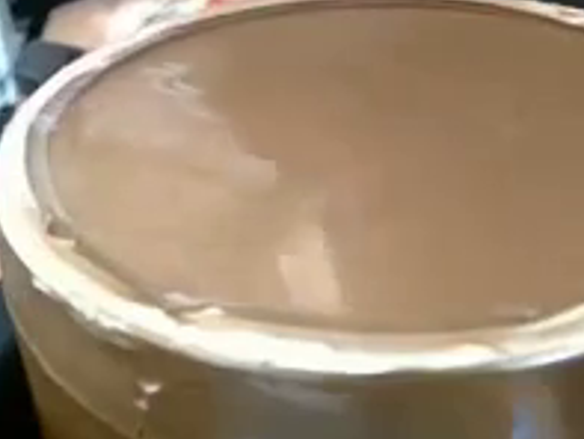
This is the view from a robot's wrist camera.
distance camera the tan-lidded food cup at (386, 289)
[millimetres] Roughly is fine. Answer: The camera is 71mm from the tan-lidded food cup at (386, 289).
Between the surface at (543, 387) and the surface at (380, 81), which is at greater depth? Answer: The surface at (380, 81) is deeper.
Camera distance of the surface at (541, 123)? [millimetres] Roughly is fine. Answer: Approximately 86mm.
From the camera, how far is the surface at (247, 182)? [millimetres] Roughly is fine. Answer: 82mm from the camera.
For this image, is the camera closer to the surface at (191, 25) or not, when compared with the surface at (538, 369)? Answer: no
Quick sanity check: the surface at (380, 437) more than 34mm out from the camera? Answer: yes
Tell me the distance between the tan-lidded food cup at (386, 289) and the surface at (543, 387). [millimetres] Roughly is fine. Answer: ~14mm
